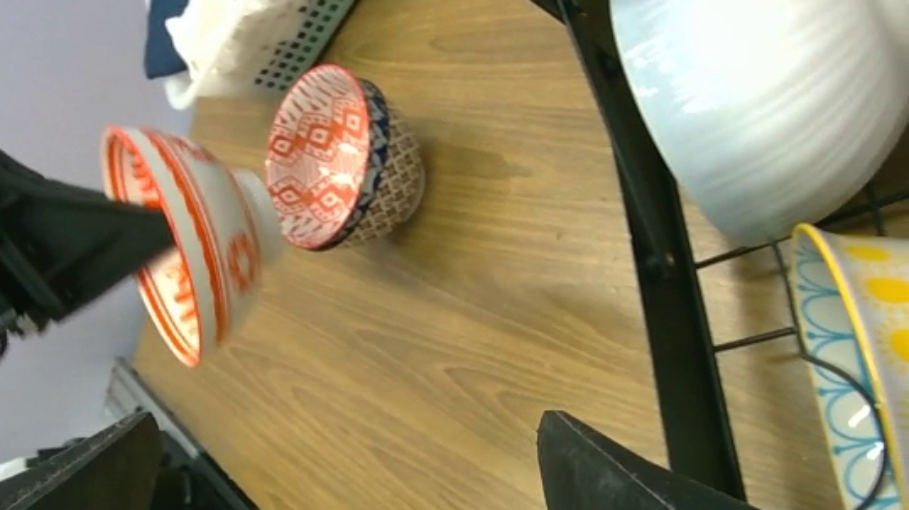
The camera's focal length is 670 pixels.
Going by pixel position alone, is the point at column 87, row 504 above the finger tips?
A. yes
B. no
B. no
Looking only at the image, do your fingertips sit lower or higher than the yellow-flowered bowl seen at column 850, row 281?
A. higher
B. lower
B. lower
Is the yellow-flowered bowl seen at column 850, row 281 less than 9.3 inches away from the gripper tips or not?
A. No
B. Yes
B. Yes
